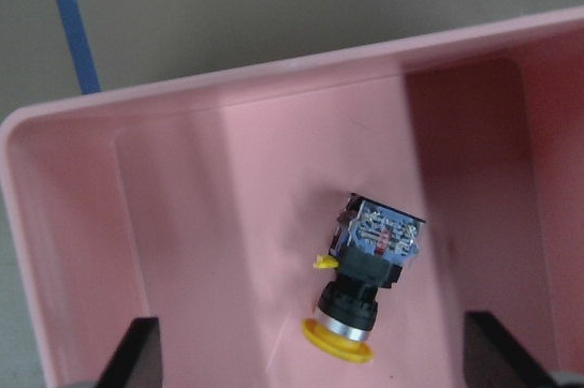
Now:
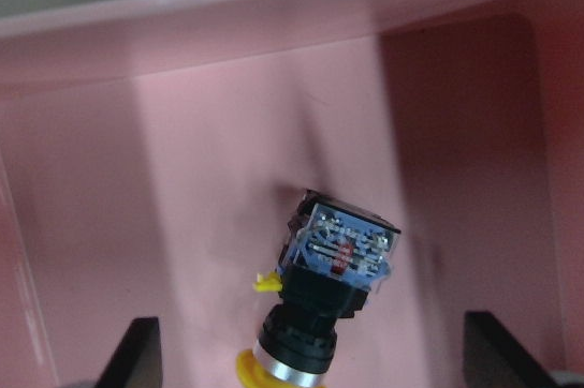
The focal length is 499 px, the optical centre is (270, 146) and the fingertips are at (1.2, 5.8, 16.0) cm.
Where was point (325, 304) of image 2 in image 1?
[371, 277]
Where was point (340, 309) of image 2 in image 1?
[382, 280]
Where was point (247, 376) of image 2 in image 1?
[310, 333]
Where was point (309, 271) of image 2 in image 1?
[358, 252]
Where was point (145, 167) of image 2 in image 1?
[227, 176]
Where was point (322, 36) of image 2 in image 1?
[364, 77]
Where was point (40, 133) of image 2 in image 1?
[149, 150]
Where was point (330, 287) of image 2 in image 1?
[374, 264]
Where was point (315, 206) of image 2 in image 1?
[362, 202]
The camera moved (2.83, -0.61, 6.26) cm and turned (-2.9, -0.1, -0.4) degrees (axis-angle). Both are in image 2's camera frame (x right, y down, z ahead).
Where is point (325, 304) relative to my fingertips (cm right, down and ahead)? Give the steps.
In image 1: (371, 277)
Lens distortion: small
Without the rotation = (371, 277) rotated by (2.9, 0.1, 0.4) degrees = (370, 251)
Parallax in y = 251 - 304 = -53 px
Pixels from centre = 251 - 146 = 105 px
Depth = (focal length · move down - pixels from centre · move ahead) / parallax = (499 · (-0.61) - 105 · 6.26) / (-53) = (-304.39 - 657.3) / (-53) = -961.69 / (-53) = 18.1 cm
Right of the camera = (x - centre x) · depth / focal length = (325 - 270) · 18.1 / 499 = 2.0 cm
Down from the camera = (y - centre y) · depth / focal length = (304 - 146) · 18.1 / 499 = 5.7 cm
From the fingertips = (right, down, depth) - fingertips = (2.0, 5.7, 18.1) - (1.2, 5.8, 16.0) = (0.8, -0.1, 2.1) cm
Would the fingertips close on that exact spot? no
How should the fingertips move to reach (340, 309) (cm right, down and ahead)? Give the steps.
In image 1: (382, 280)
Lens distortion: small
Without the rotation = (382, 280) rotated by (2.9, 0.1, 0.4) degrees = (381, 254)
Parallax in y = 254 - 309 = -55 px
Pixels from centre = 254 - 146 = 108 px
Depth = (focal length · move down - pixels from centre · move ahead) / parallax = (499 · (-0.61) - 108 · 6.26) / (-55) = (-304.39 - 676.08) / (-55) = -980.47 / (-55) = 17.8 cm
Right of the camera = (x - centre x) · depth / focal length = (340 - 270) · 17.8 / 499 = 2.5 cm
Down from the camera = (y - centre y) · depth / focal length = (309 - 146) · 17.8 / 499 = 5.8 cm
From the fingertips = (right, down, depth) - fingertips = (2.5, 5.8, 17.8) - (1.2, 5.8, 16.0) = (1.3, 0.0, 1.8) cm
Would the fingertips close on that exact spot? no
